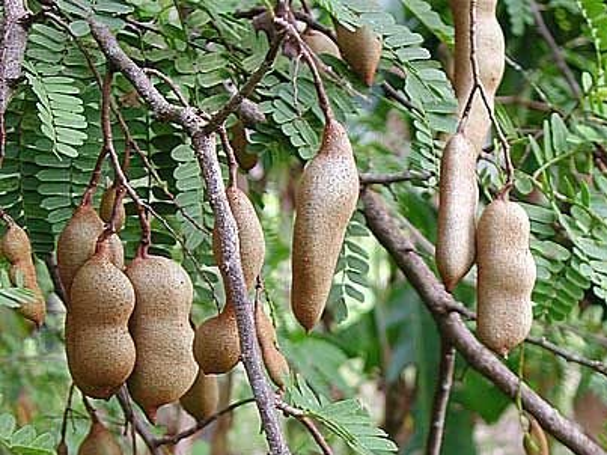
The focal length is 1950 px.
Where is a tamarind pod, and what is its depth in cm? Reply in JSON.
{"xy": [321, 222], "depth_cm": 91.0}
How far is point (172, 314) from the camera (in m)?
0.92
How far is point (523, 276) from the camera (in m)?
0.96
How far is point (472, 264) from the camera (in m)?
0.99
